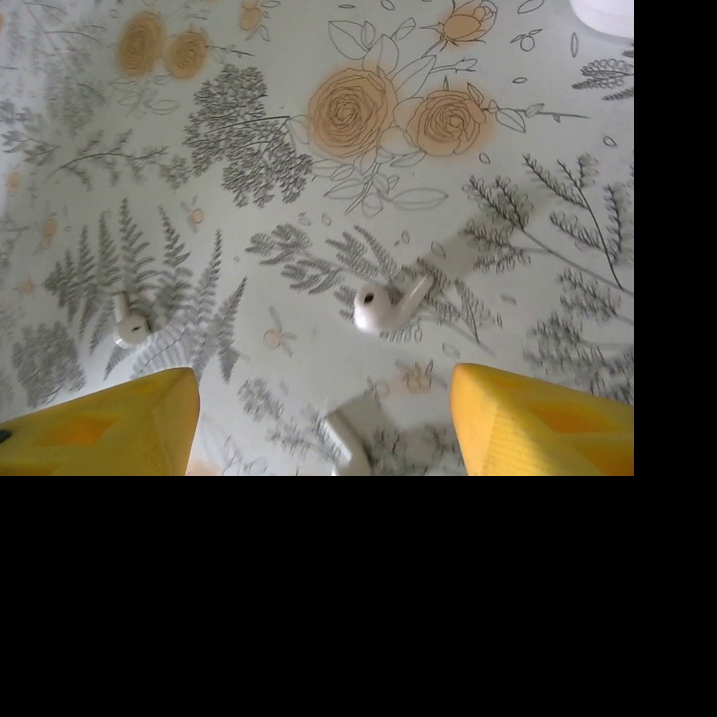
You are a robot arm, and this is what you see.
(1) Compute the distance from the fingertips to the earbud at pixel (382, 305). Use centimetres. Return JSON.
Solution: {"estimate_cm": 5.2}
